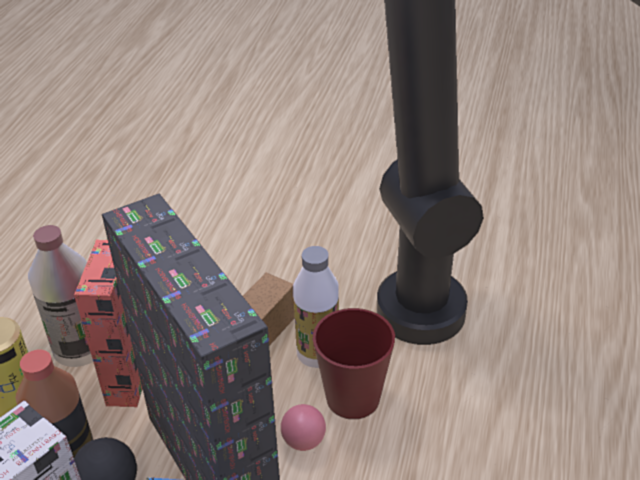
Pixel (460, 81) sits 154 centimeters from the camera.
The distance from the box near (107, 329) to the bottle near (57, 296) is 10 centimeters.
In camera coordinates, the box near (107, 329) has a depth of 90 centimeters.
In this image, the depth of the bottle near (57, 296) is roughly 96 centimeters.
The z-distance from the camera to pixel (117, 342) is 91 centimeters.
